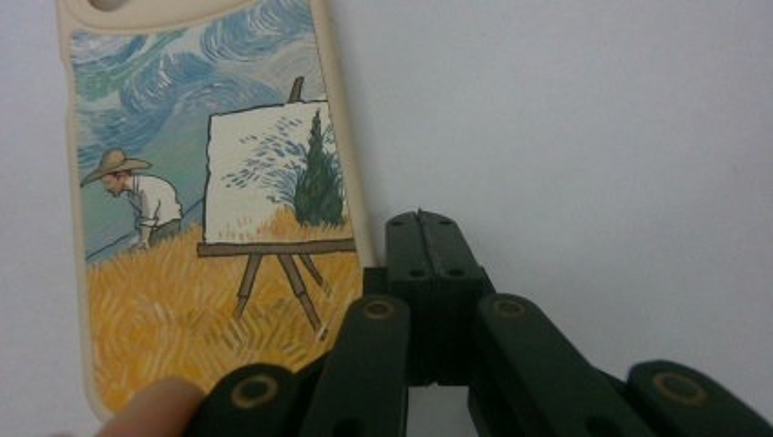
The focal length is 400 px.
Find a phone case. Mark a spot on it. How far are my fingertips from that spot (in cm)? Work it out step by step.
Where the fingertips would meet: at (420, 245), depth ≈ 11.4 cm
Phone case: at (223, 252), depth ≈ 10.6 cm
Ahead = object depth − fingertip depth = 10.6 − 11.4 = -0.8 cm
Right of the fingertips ≈ -5.4 cm
Down from the fingertips ≈ 0.2 cm
Straight-line distance = √(ahead² + right² + down²) = √((-0.8)² + (-5.4)² + 0.2²) = 5.5 cm
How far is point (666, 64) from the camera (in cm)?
12.0
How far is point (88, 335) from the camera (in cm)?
10.7
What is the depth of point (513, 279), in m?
0.11
